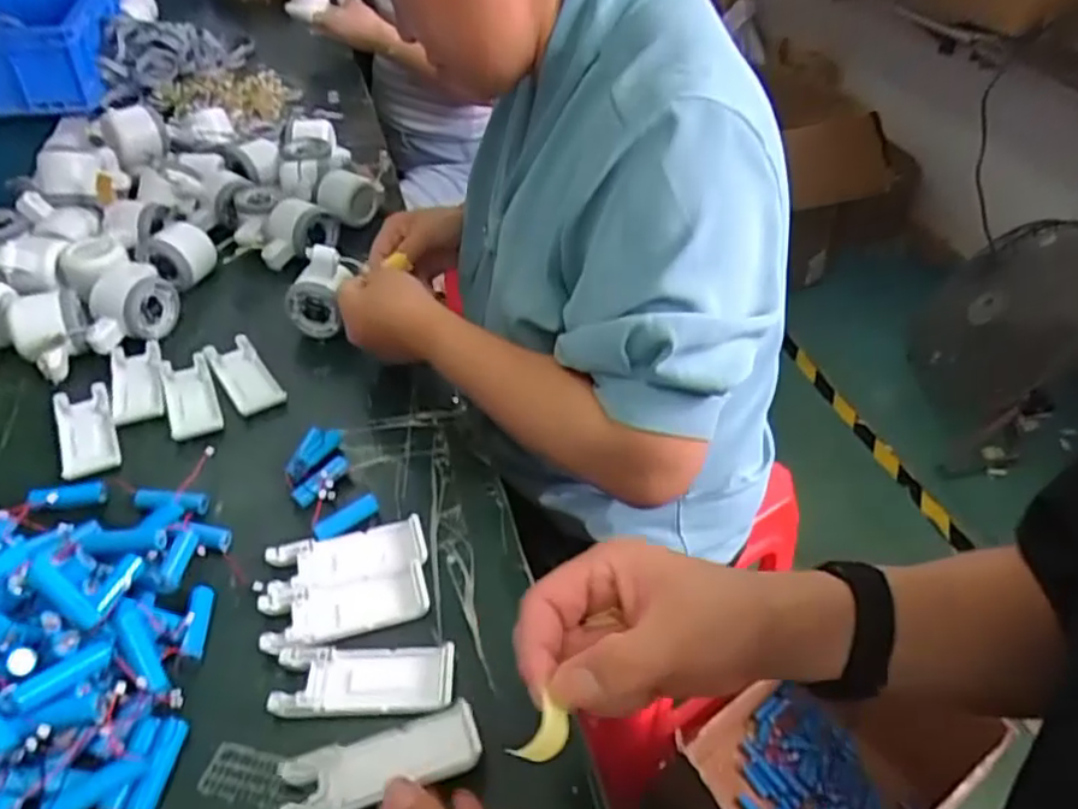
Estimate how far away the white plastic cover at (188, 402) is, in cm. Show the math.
Endpoints: (167, 361), (186, 440)
Actual span ≈ 7.0 cm
Span in pixels = √((186 - 167)² + (440 - 361)²) = 81 px
Focal length ≈ 760 px
Distance = focal length · actual span / span in pixels = 760 · 7.0 / 81 = 65.7 cm
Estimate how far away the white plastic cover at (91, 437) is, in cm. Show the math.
Endpoints: (61, 391), (80, 478)
Actual span ≈ 7.2 cm
Span in pixels = √((80 - 61)² + (478 - 391)²) = 89 px
Distance = focal length · actual span / span in pixels = 760 · 7.2 / 89 = 61.5 cm
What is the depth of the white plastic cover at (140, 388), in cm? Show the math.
Endpoints: (119, 346), (125, 425)
Actual span ≈ 6.9 cm
Span in pixels = √((125 - 119)² + (425 - 346)²) = 79 px
Distance = focal length · actual span / span in pixels = 760 · 6.9 / 79 = 66.4 cm
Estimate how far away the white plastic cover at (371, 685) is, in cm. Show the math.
Endpoints: (269, 694), (453, 686)
Actual span ≈ 10.9 cm
Span in pixels = √((453 - 269)² + (694 - 686)²) = 184 px
Distance = focal length · actual span / span in pixels = 760 · 10.9 / 184 = 45.0 cm
